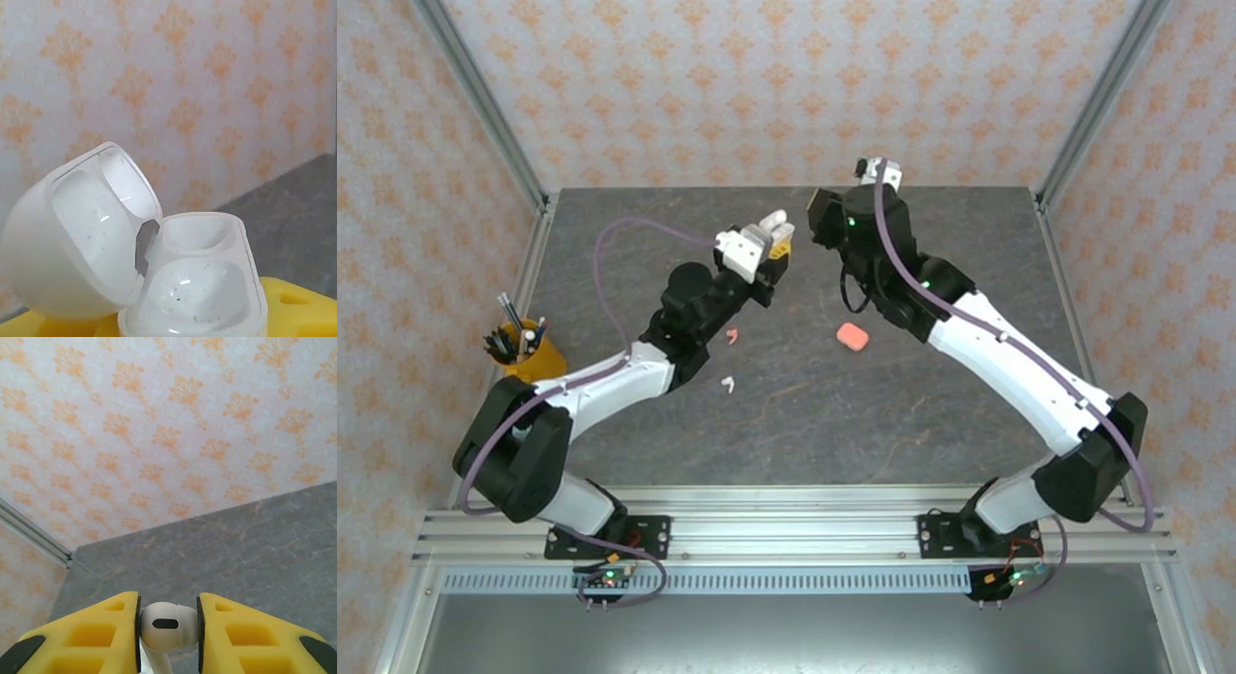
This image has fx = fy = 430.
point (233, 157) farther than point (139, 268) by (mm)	586
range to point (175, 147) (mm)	591
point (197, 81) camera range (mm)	580
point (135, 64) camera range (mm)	520
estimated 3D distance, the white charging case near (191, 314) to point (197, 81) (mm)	533
